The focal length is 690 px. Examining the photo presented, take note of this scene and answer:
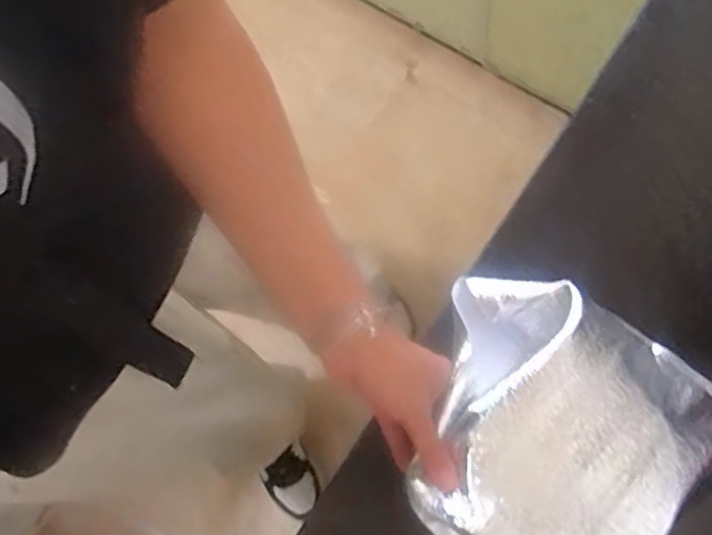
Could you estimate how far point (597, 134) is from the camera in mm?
592

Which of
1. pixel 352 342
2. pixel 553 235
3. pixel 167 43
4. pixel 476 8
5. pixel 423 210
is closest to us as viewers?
pixel 167 43

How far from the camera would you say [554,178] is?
584 millimetres

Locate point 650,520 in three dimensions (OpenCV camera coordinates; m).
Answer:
(0.192, 0.164, 0.423)

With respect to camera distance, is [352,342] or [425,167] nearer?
[352,342]

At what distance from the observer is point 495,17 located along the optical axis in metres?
1.26

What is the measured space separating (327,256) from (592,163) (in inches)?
11.05

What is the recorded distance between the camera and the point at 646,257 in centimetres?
55.3

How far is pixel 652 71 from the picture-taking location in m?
0.61

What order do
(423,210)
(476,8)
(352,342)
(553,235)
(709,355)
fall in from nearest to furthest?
(352,342) → (709,355) → (553,235) → (476,8) → (423,210)

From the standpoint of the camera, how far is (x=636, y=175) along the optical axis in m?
0.58

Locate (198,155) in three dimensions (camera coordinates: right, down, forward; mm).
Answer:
(-90, -66, 427)

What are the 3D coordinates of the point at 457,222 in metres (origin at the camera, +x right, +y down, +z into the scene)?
(0.209, -0.091, 1.384)

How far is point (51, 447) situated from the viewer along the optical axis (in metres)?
0.50

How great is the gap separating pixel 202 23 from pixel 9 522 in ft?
3.21

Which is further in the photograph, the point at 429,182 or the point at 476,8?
the point at 429,182

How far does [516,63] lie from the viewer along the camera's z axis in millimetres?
1325

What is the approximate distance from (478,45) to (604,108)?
81.5cm

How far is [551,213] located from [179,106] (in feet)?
1.02

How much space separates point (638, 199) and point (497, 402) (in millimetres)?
236

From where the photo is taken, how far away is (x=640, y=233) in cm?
56.2

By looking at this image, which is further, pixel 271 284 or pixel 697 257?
pixel 697 257

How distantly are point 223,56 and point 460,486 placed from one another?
0.31 m
